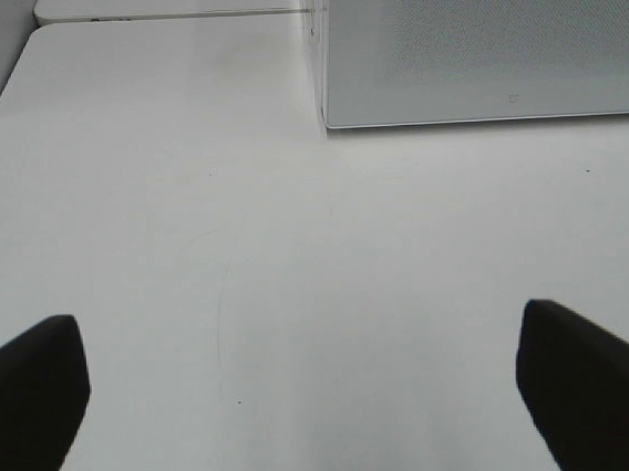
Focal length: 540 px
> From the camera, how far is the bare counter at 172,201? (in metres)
0.496 m.
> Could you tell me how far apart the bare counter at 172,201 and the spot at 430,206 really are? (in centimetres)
23.3 cm.
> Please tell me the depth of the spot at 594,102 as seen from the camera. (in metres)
0.532 m.
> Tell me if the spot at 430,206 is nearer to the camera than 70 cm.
Yes.
